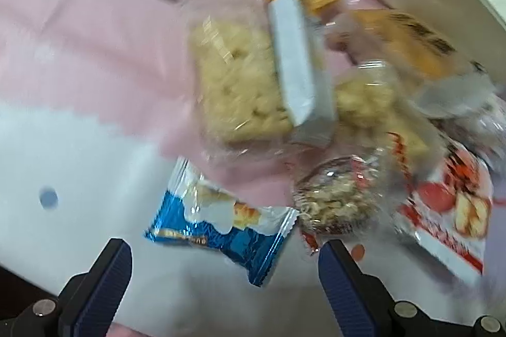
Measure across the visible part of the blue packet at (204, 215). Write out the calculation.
Real size ≈ 8.1 cm
Opposite edges: (163, 197), (279, 249)
Size in pixels = √((279 - 163)² + (249 - 197)²) = 127 px
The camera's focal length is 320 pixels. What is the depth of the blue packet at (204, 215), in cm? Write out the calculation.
Distance = focal length × real size / size in pixels = 320 × 8.1 / 127 = 20.4 cm
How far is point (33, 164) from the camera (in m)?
0.177
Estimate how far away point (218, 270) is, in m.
0.192
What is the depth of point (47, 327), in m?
0.067
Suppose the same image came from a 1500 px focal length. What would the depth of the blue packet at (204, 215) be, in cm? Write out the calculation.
Distance = focal length × real size / size in pixels = 1500 × 8.1 / 127 = 95.7 cm
